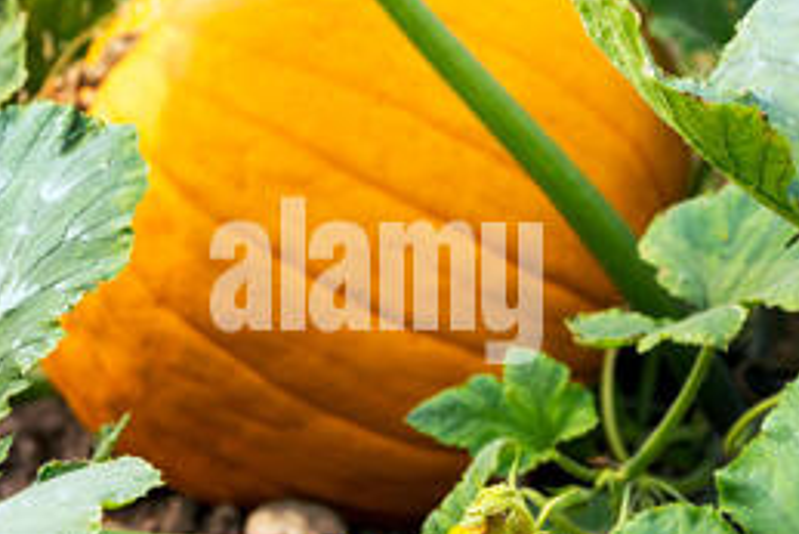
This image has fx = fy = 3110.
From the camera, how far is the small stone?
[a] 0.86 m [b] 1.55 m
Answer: b
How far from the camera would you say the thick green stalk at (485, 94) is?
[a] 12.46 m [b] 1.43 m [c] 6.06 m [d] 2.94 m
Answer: b
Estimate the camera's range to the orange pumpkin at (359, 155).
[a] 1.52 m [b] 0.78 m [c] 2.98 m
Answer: a
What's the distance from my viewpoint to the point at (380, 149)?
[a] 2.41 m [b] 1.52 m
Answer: b
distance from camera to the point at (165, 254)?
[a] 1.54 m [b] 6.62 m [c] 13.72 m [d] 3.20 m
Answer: a
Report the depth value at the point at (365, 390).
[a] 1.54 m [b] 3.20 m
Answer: a
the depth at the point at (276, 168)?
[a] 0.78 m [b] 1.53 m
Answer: b
